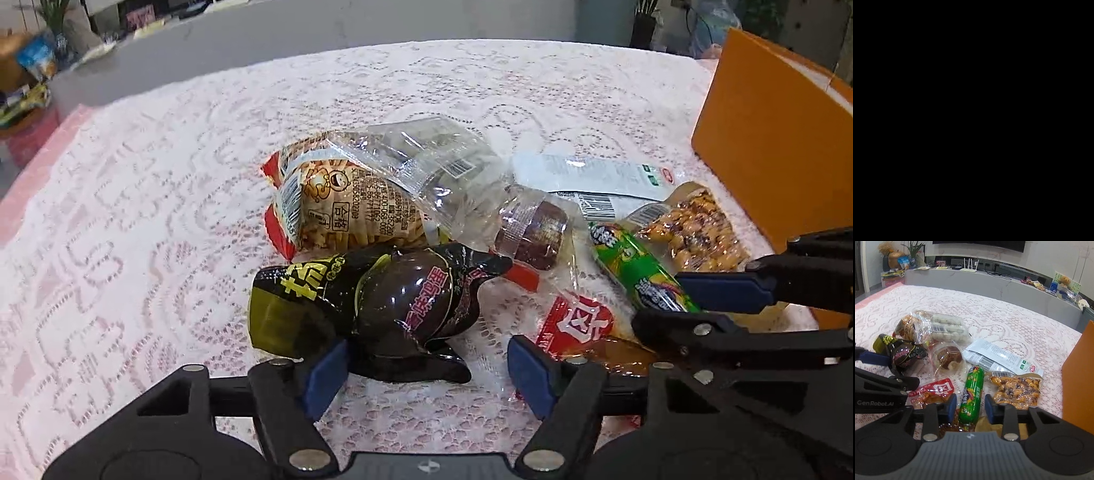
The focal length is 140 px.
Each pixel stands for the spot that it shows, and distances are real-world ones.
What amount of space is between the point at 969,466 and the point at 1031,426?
4.7cm

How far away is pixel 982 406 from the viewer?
0.17 m

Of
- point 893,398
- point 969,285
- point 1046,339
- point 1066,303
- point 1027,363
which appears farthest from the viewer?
point 969,285

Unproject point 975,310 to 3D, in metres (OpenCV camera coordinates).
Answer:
(0.002, -0.139, 0.364)

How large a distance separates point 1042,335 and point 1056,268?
5.190 ft

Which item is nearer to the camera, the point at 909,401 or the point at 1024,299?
the point at 909,401

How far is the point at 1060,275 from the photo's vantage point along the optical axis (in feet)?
3.91

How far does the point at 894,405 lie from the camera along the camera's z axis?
0.321 feet

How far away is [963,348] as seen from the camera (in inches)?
9.18

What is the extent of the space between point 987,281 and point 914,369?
153.0 cm

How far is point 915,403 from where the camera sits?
15.4 cm

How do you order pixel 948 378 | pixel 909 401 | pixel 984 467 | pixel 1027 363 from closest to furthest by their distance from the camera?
pixel 984 467
pixel 909 401
pixel 948 378
pixel 1027 363

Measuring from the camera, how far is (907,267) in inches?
60.36

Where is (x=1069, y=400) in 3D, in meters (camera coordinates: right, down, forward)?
(0.143, 0.059, 0.165)

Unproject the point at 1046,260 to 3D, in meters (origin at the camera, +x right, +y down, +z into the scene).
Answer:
(0.861, -1.206, 1.144)

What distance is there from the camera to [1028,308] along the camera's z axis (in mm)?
1446

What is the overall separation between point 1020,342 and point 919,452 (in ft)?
0.91

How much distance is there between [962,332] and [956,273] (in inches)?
61.42

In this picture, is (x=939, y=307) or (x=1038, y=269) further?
(x=1038, y=269)

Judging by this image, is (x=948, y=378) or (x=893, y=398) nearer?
(x=893, y=398)

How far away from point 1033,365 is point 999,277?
4.803 feet

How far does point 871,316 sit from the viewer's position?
1.002ft

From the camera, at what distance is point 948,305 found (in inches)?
14.54
